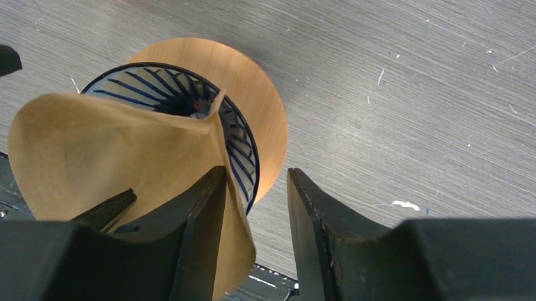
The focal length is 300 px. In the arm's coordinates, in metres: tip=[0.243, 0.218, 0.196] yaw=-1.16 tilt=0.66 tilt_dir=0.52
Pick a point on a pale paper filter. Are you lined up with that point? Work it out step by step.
Pale paper filter: pixel (95, 147)
Spot straight below the gripper: (255, 172)
Error right in the image ≈ -0.077 m
Error up in the image ≈ 0.014 m
Image right, in the arm's axes = (cos(yaw), sin(yaw)) = (cos(-1.16), sin(-1.16)) = (0.399, -0.917)
Image up, in the arm's axes = (-sin(yaw), cos(yaw)) = (0.917, 0.399)
Move = error right × image right + error up × image up = -0.077 × (0.399, -0.917) + 0.014 × (0.917, 0.399) = (-0.018, 0.076) m
Goal = tip + move = (0.243, 0.218) + (-0.018, 0.076) = (0.225, 0.294) m
Length of the move = √((-0.018)² + 0.076²) = 0.078 m
Lined up (within 0.02 m)? 0.078 ≥ 0.02, so no
